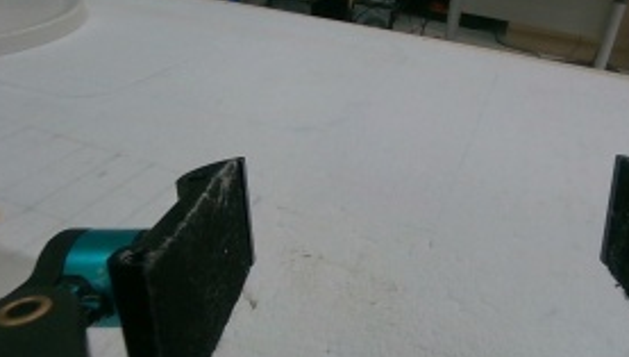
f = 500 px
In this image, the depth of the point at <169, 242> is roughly 2.8 inches.
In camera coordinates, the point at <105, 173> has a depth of 9.3 inches.
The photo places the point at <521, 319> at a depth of 6.4 inches.
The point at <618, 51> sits 81.8 inches from the camera.
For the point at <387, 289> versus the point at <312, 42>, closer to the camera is the point at <387, 289>.
